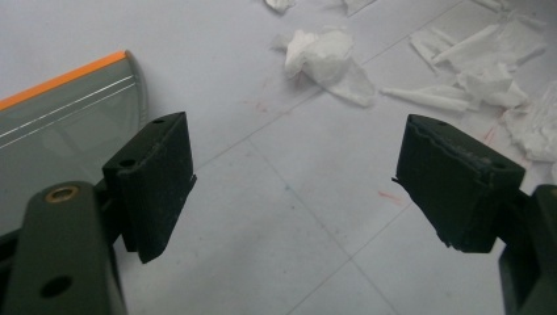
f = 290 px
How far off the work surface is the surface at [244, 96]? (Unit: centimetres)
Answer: 0.0
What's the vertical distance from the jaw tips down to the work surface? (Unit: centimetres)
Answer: 6.1
